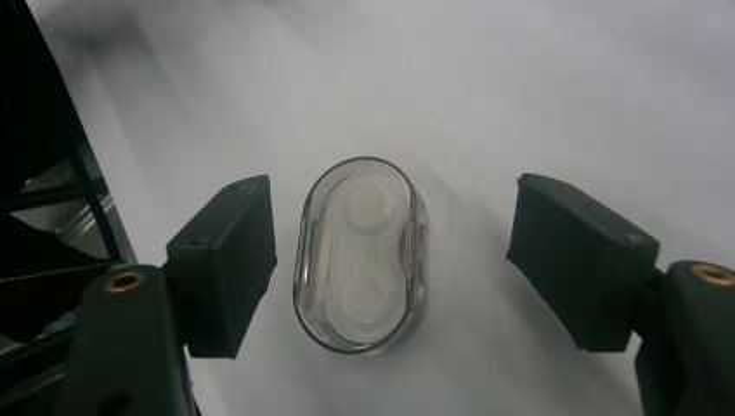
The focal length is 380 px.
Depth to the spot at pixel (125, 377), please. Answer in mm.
47 mm
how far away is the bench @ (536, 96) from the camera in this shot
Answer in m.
0.135 m
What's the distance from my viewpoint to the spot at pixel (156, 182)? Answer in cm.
18.9 cm
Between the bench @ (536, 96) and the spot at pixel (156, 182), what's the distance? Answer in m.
0.178 m
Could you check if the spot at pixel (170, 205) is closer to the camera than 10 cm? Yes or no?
no
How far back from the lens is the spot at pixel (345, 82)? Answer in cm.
16.7 cm
